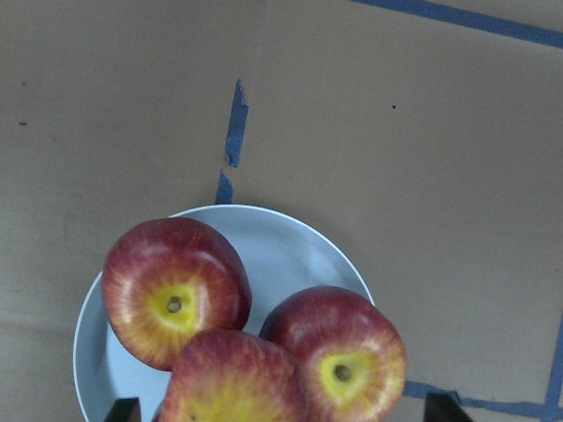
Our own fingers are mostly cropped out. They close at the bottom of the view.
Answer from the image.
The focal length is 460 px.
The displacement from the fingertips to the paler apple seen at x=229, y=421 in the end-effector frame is 1.8 cm left, 0.6 cm down and 0.3 cm forward.
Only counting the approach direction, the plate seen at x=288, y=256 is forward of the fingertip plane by 12.7 cm.
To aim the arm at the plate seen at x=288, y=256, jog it 1.4 cm right and 3.6 cm up.
